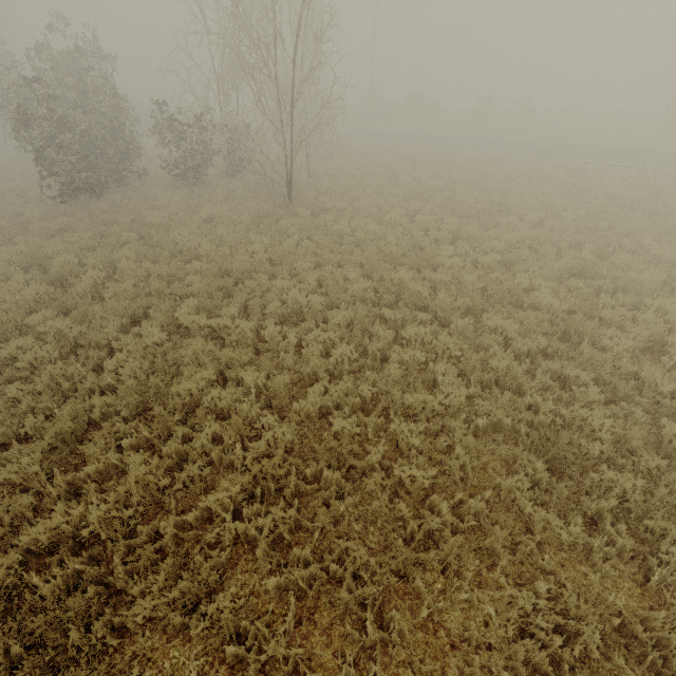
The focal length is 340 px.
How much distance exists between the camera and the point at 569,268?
9.21m

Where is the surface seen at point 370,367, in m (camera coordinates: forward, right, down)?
(6.71, 0.64, 0.58)

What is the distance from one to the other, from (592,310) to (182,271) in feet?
35.1

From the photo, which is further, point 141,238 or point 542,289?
point 141,238

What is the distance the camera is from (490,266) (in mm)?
9797

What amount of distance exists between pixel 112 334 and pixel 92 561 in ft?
15.8

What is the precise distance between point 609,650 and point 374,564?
2.37m

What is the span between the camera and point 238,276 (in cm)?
970

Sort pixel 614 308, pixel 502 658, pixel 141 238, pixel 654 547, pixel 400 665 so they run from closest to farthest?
1. pixel 502 658
2. pixel 400 665
3. pixel 654 547
4. pixel 614 308
5. pixel 141 238

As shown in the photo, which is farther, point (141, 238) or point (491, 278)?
point (141, 238)

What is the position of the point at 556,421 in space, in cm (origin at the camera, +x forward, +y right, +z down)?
(562, 362, 140)

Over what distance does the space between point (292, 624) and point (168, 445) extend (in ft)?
9.71

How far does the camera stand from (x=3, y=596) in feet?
12.8

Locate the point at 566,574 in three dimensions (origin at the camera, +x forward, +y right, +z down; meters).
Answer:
(3.96, 2.68, 2.77)

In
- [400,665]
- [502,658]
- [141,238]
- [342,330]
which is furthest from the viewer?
[141,238]

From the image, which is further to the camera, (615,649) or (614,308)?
(614,308)

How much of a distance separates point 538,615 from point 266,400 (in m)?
4.60

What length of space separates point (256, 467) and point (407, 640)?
99.2 inches

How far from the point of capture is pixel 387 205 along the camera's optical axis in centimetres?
1428

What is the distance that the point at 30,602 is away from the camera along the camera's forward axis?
12.0 ft

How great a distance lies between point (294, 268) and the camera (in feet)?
34.8

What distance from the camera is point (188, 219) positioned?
13.6m

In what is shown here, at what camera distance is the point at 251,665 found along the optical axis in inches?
127
